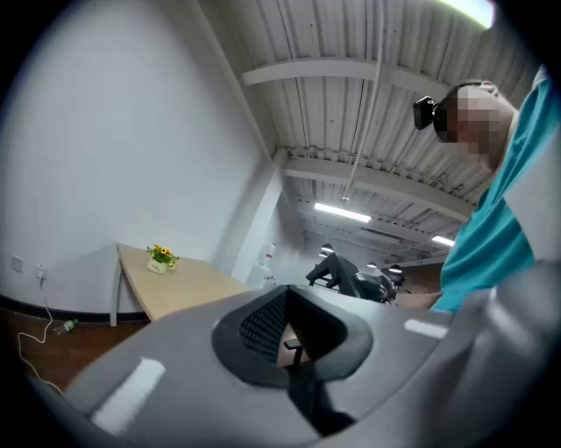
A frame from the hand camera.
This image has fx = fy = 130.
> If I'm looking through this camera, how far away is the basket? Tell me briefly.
I don't see the basket anywhere in the frame.
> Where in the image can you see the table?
(x=175, y=285)
